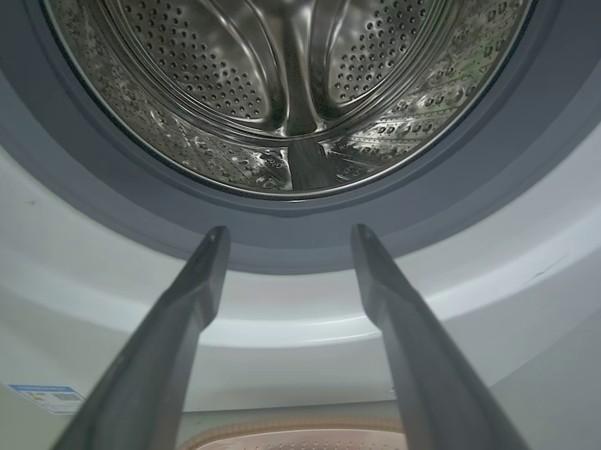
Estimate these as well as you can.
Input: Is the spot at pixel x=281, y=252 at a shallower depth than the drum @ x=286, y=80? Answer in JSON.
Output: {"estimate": true}
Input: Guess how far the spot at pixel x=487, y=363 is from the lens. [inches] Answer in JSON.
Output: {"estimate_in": 14.4}
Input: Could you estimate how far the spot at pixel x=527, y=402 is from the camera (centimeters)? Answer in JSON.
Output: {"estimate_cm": 47.7}
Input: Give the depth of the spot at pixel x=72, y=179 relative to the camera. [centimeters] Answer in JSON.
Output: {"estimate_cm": 17.3}
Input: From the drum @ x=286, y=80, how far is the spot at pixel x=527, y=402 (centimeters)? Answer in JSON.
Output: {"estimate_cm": 65.1}
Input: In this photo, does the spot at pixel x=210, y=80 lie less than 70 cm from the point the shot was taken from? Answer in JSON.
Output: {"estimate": true}
